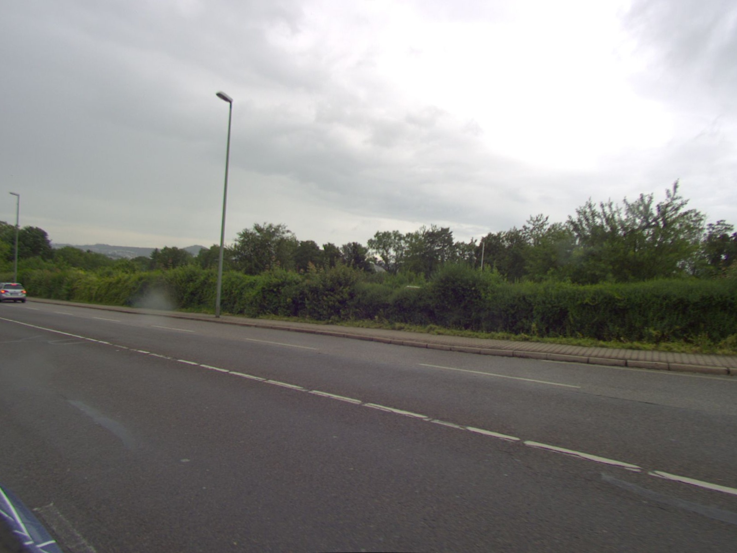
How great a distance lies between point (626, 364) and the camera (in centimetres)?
1003

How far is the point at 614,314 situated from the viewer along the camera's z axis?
41.6 ft

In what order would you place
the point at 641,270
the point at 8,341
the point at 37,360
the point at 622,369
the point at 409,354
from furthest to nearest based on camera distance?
the point at 641,270, the point at 8,341, the point at 409,354, the point at 622,369, the point at 37,360

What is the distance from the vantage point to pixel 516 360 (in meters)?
11.1

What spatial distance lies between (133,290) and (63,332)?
58.9ft

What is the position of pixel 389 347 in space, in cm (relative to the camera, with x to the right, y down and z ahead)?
(61, 201, 1338)

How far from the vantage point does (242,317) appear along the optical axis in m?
22.7

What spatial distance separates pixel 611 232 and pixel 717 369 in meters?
8.94

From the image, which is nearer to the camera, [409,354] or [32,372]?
[32,372]

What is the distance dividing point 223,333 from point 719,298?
14.1 m

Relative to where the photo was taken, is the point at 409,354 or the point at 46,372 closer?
the point at 46,372

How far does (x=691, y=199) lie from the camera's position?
1533cm

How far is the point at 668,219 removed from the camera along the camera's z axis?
1608 cm

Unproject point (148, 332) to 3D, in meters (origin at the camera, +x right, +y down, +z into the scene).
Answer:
(-7.20, 1.79, 15.09)

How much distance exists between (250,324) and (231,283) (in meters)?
4.81

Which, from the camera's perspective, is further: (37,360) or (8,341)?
(8,341)

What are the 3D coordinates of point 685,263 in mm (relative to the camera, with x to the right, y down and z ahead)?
(11120, -431, 16031)

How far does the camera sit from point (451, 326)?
15450 mm

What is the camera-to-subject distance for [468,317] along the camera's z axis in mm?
15086

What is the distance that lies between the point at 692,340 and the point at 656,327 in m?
0.83

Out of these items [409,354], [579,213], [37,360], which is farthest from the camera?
[579,213]

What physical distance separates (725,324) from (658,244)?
16.3ft

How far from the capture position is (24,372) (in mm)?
8093
